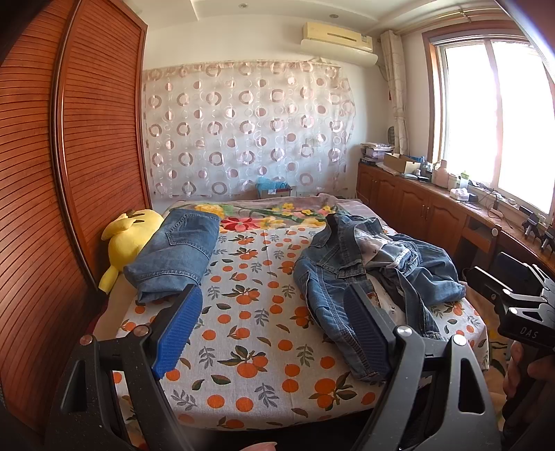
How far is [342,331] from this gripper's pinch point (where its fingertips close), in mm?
181

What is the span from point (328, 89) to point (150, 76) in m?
1.910

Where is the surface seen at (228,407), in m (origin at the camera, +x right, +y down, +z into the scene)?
(-0.050, 0.198, 0.182)

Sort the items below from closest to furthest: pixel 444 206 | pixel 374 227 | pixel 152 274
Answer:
pixel 152 274
pixel 374 227
pixel 444 206

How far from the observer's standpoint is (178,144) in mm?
1886

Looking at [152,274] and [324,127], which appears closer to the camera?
[152,274]

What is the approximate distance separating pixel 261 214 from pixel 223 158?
3.338 feet

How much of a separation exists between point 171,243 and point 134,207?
0.868 meters

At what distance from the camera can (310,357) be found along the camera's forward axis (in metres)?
0.254

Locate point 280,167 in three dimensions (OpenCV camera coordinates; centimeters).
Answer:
(9.0, -69.8, 217.9)

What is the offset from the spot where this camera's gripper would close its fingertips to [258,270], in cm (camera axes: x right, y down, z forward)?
(-2.6, 4.0, 30.0)

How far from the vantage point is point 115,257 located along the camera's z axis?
2.114 ft

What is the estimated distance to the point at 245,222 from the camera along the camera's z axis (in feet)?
4.112

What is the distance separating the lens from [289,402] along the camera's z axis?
7.53 inches

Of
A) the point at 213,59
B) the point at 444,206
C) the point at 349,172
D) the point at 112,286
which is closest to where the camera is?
the point at 112,286

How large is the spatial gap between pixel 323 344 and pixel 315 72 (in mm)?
2447

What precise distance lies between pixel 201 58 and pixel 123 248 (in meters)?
2.119

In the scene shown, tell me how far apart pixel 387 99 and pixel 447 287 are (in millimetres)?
2669

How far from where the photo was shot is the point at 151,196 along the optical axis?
204.4 cm

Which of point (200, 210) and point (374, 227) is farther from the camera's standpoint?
point (200, 210)

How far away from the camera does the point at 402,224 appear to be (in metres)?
1.670

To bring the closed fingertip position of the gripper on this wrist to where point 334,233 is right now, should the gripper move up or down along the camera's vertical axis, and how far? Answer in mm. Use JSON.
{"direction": "up", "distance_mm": 35}

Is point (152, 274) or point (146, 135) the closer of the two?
point (152, 274)

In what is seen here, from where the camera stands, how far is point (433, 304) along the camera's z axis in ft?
0.949

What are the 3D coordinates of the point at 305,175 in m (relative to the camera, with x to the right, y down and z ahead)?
(0.362, -0.635, 2.239)

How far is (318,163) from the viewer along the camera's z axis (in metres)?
2.201

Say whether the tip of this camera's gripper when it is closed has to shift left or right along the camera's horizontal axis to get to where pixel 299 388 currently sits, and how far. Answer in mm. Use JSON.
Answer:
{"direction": "right", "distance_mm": 34}
